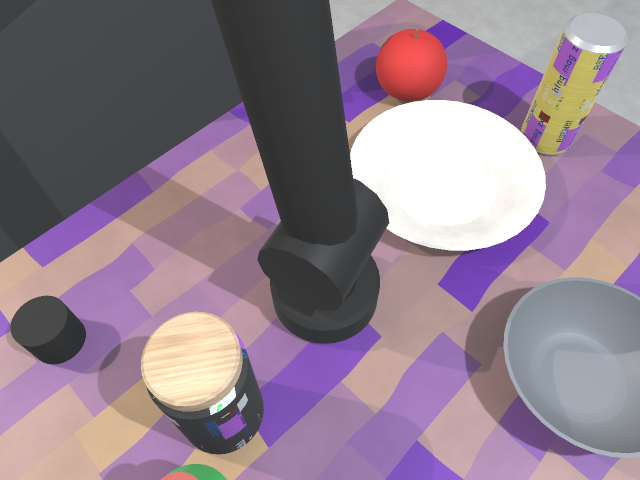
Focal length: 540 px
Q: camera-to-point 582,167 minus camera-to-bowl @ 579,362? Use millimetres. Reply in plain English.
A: The additional distance from the camera to point 582,167, beyond the bowl @ 579,362, is 116 mm.
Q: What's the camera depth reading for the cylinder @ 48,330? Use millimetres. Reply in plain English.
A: The cylinder @ 48,330 is at a depth of 421 mm.
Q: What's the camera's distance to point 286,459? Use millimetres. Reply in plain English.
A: The estimated depth of point 286,459 from the camera is 405 mm.
